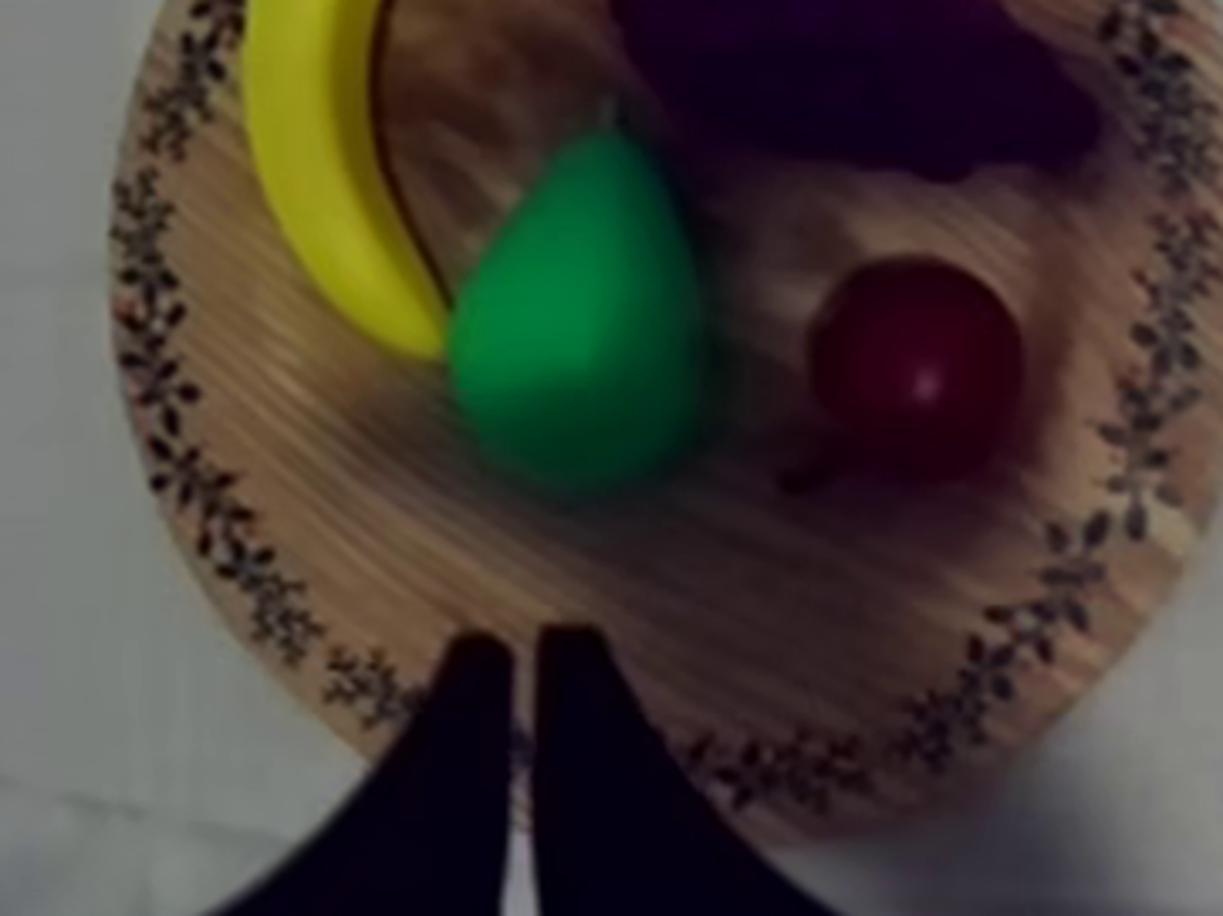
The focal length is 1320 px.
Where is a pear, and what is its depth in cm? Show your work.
Pixel: (576, 332)
Edges: (530, 193), (626, 482)
Size in the image = √((626 - 530)² + (482 - 193)²) = 305 px
Physical size ≈ 6.7 cm
Depth = focal length × physical size / size in the image = 1320 × 6.7 / 305 = 29.0 cm
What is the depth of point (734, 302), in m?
0.32
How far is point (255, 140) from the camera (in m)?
0.31
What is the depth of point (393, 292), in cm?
31.7
